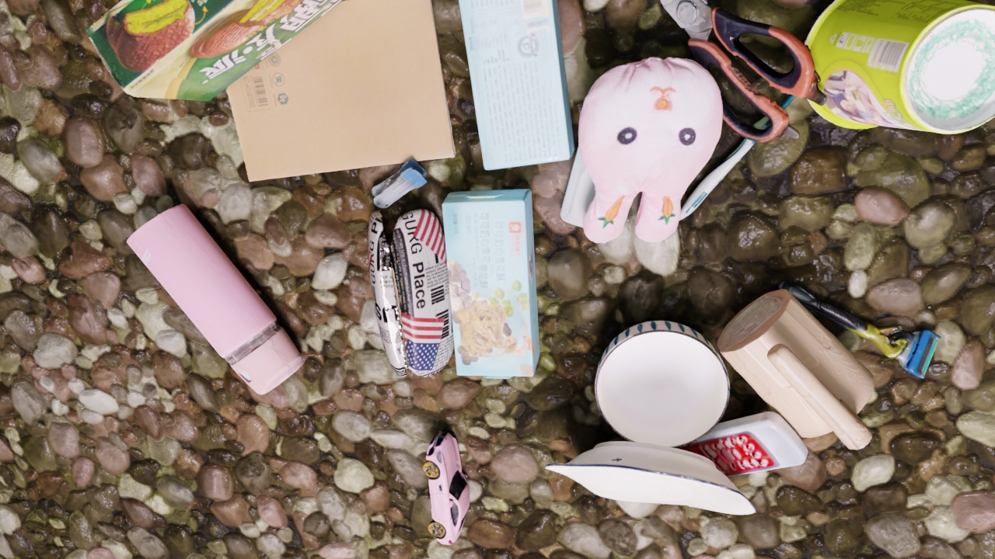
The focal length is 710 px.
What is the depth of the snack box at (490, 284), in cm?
66.1
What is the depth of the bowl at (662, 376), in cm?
65.5
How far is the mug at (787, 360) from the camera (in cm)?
60.2
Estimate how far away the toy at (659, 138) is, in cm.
58.4
